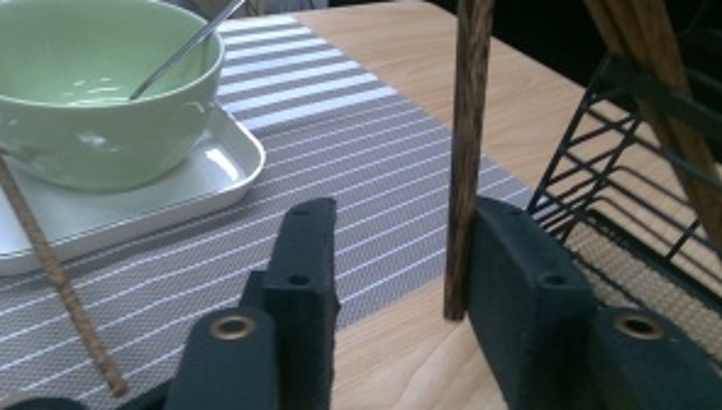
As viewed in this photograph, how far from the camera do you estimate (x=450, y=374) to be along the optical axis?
0.222 meters

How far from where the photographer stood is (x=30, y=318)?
0.204 metres

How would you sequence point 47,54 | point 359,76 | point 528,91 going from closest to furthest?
point 47,54 → point 359,76 → point 528,91

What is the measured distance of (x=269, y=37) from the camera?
437 millimetres

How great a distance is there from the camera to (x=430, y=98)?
40.7 centimetres

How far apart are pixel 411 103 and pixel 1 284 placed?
0.921ft

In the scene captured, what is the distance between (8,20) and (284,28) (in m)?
0.234

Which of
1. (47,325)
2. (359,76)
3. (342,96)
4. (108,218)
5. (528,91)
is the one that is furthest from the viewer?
(528,91)

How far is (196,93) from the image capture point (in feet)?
0.771

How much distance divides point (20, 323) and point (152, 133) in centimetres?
9.3

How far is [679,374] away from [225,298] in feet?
0.638

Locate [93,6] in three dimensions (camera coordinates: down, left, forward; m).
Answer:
(-0.108, 0.145, 0.283)

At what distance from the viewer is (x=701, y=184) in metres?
0.167

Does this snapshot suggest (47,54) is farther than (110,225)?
Yes

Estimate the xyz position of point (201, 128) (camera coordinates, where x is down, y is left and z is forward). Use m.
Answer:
(-0.038, 0.079, 0.261)

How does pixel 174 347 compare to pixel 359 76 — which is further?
pixel 359 76

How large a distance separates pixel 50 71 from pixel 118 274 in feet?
0.417

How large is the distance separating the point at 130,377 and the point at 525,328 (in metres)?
0.167

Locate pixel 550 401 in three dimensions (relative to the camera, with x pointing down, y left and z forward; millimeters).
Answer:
(29, -28, 78)

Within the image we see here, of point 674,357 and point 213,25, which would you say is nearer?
point 674,357

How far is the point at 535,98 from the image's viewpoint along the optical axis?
1.444 feet

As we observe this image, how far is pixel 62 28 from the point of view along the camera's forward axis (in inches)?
10.92

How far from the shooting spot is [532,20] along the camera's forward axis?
1213 mm
